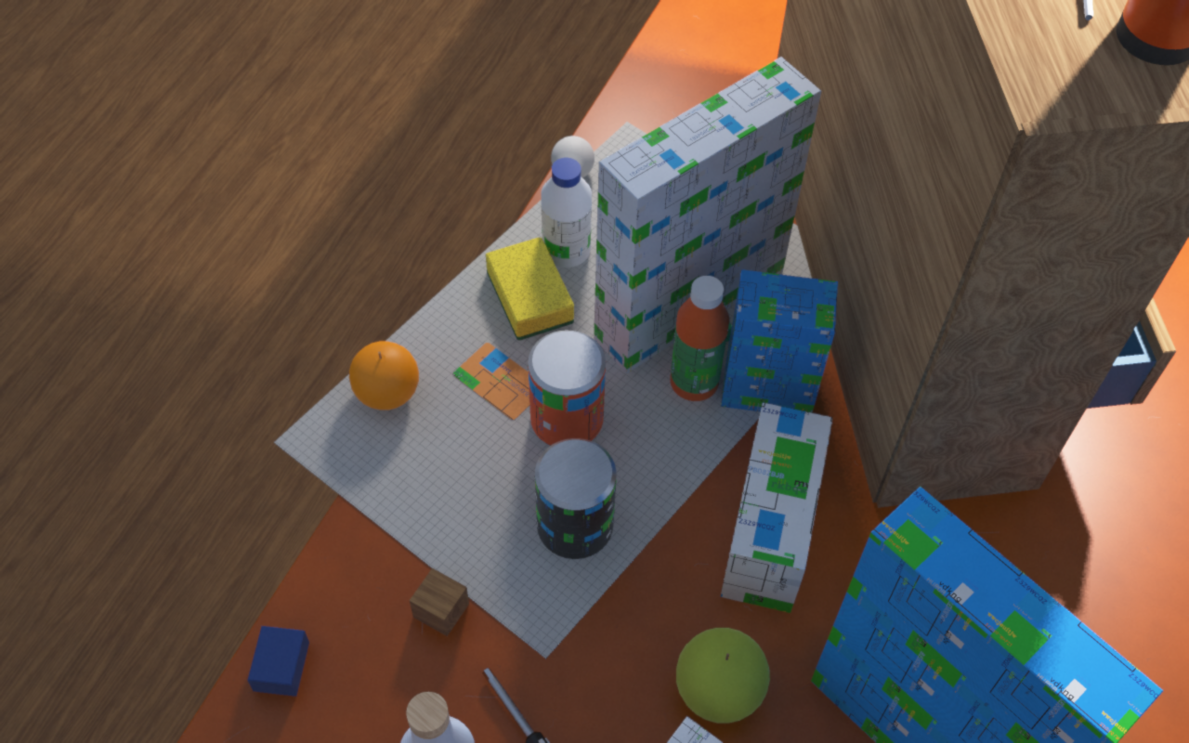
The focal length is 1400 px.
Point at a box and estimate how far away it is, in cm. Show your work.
Position in the image: (777, 508)
Edges: (757, 605), (799, 410)
Size in pixels = sqrt((799 - 757)^2 + (605 - 410)^2) = 199 px
True size: about 18.5 cm
Distance from the camera = focal length * true size / size in pixels = 1400 * 18.5 / 199 = 130.2 cm
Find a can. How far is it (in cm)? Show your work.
Position in the image: (575, 498)
Edges: (536, 498), (614, 498)
Size in pixels = 614 - 536 = 78 px
True size: about 7.0 cm
Distance from the camera = focal length * true size / size in pixels = 1400 * 7.0 / 78 = 125.6 cm
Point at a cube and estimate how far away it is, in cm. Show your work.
Position in the image: (439, 602)
Edges: (426, 623), (452, 579)
Size in pixels = sqrt((452 - 426)^2 + (623 - 579)^2) = 51 px
True size: about 4.6 cm
Distance from the camera = focal length * true size / size in pixels = 1400 * 4.6 / 51 = 126.3 cm
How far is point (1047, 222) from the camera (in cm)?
101.4
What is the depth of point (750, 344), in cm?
133.3
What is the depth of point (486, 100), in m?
2.72
